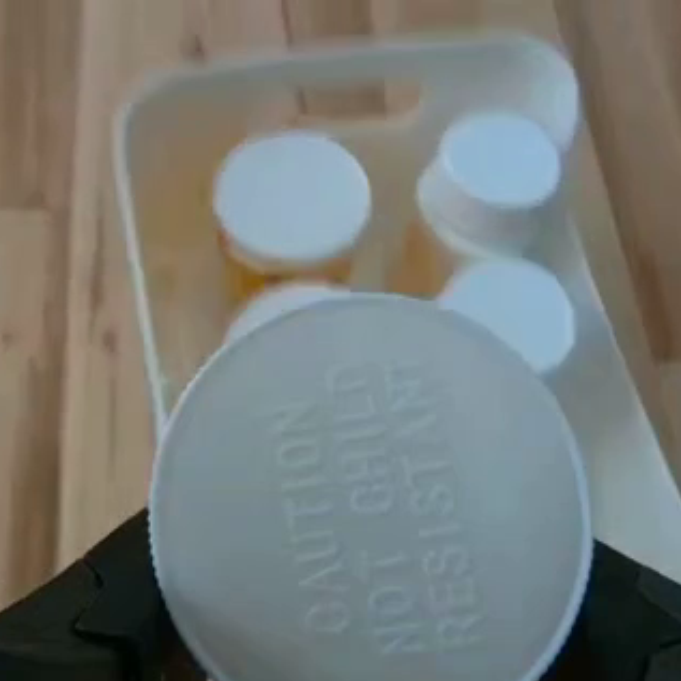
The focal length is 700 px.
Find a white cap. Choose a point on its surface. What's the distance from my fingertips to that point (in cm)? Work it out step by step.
Where the fingertips would meet: pixel (350, 513), depth ≈ 11.0 cm
White cap: pixel (370, 527), depth ≈ 7.6 cm
Ahead = object depth − fingertip depth = 7.6 − 11.0 = -3.4 cm
Right of the fingertips ≈ -0.1 cm
Down from the fingertips ≈ -0.4 cm
Total distance = √(ahead² + right² + down²) = √((-3.4)² + (-0.1)² + (-0.4)²) = 3.4 cm
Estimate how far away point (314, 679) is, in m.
0.072
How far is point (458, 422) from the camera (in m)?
0.078
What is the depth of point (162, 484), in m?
0.076
